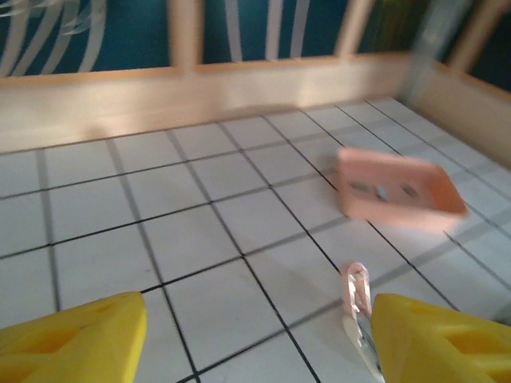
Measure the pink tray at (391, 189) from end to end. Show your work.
Actual size ≈ 18.3 cm
Endpoints: (338, 181), (462, 200)
Size in pixels = √((462 - 338)² + (200 - 181)²) = 125 px
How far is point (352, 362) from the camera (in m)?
0.311
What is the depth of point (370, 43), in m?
0.687
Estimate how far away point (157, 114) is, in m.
0.545
